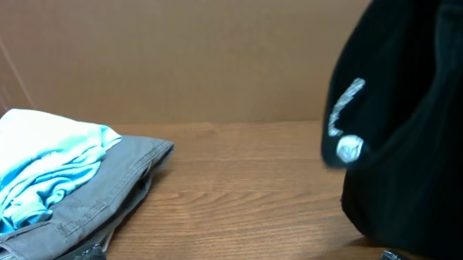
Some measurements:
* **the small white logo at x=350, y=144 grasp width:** 1.4 centimeters
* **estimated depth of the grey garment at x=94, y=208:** 28.7 centimeters
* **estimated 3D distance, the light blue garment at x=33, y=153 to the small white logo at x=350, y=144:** 32.5 centimeters
